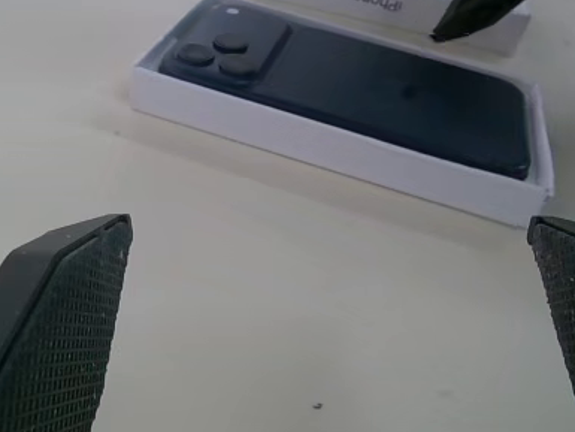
depth to the spot at pixel column 336, row 33: 11.3 inches.
measured depth of the spot at pixel column 327, row 369: 6.7 inches.
viewer distance to the spot at pixel column 338, row 36: 11.2 inches.
estimated depth of the spot at pixel column 387, row 20: 14.0 inches.
